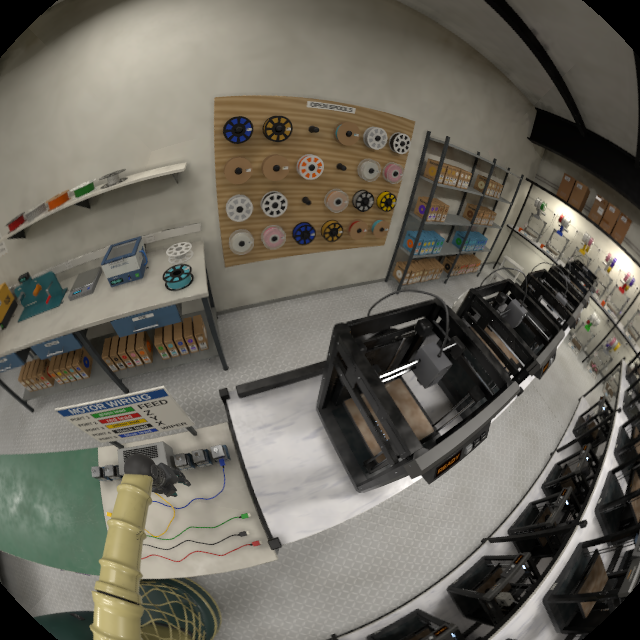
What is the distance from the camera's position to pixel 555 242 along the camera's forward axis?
2867mm

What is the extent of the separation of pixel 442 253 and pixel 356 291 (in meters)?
1.195

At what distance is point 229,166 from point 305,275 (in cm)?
134.7

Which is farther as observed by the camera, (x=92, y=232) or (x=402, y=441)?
(x=92, y=232)

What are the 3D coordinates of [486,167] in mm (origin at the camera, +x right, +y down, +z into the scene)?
(2178, -1995, 2317)

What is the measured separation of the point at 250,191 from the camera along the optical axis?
5.439ft

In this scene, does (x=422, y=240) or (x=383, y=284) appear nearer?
(x=422, y=240)

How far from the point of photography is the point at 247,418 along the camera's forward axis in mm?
832

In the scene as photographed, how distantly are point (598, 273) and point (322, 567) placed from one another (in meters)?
5.265

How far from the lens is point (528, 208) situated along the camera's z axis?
10.412 feet

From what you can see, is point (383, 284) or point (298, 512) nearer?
point (298, 512)

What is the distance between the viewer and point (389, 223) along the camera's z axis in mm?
2430

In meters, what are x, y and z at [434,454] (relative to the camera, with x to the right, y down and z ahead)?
(0.206, 0.242, 0.371)

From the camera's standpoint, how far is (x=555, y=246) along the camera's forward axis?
2889mm

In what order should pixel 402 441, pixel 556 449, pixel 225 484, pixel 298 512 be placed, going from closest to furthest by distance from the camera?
pixel 402 441 → pixel 298 512 → pixel 225 484 → pixel 556 449

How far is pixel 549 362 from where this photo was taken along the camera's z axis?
59.4 centimetres

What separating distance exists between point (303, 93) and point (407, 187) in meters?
1.405

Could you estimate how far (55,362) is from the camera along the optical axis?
125.5 cm

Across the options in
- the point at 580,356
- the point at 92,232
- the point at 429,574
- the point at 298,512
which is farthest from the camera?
the point at 580,356

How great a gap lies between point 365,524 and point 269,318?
1976 mm

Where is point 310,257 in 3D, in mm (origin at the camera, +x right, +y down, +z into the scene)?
(-93, -609, 2375)

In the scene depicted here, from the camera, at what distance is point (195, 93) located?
974 mm

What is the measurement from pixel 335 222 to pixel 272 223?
57.0 cm
